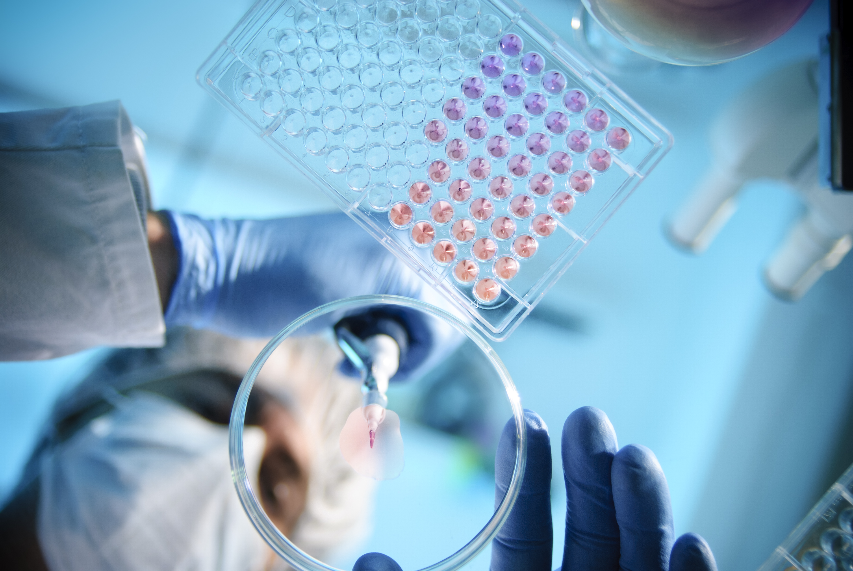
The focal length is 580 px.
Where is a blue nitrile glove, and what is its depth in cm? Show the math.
Location: (286, 276)
Edges: (179, 263), (438, 301)
Span in pixels = sqrt((438 - 179)^2 + (301 - 263)^2) = 262 px
Actual span: about 12.0 cm
Depth = focal length * actual span / span in pixels = 580 * 12.0 / 262 = 26.6 cm
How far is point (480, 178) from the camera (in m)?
0.21
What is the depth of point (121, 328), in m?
0.24
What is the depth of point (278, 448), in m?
0.26
